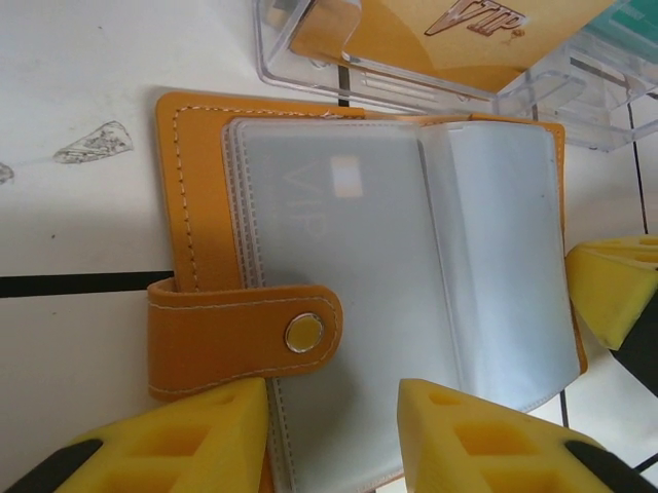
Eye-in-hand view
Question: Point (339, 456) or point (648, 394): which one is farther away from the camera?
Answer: point (648, 394)

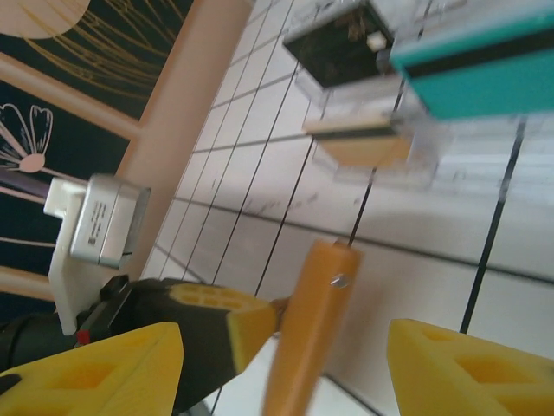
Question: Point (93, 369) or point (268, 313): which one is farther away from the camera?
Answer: point (268, 313)

